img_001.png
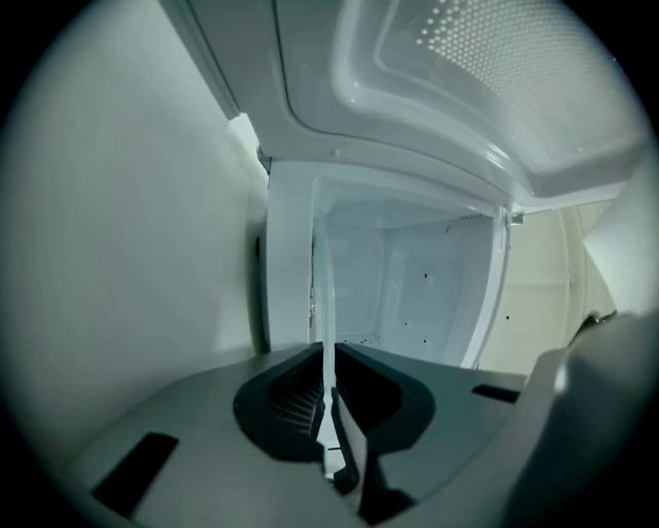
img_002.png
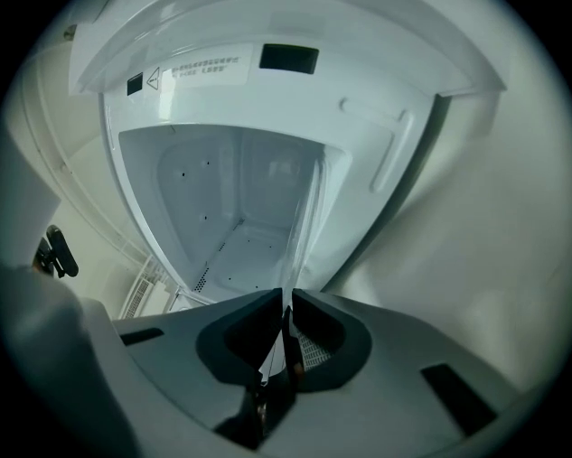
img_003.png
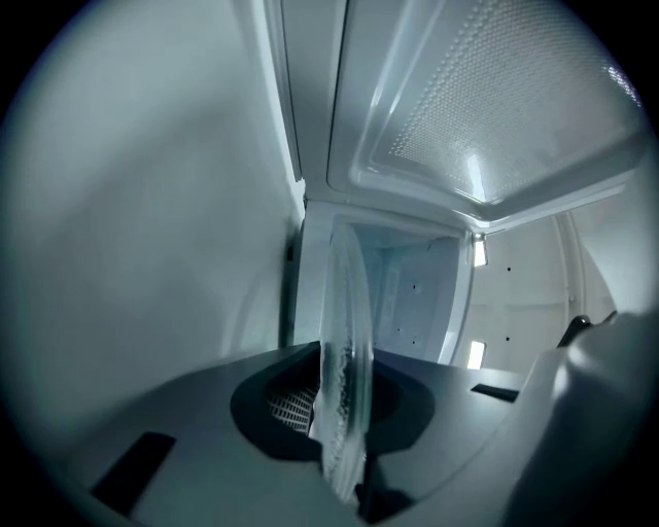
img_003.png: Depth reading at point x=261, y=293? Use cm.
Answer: 11
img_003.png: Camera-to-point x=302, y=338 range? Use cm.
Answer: 16
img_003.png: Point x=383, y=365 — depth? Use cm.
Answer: 7
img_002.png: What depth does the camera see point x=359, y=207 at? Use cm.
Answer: 7
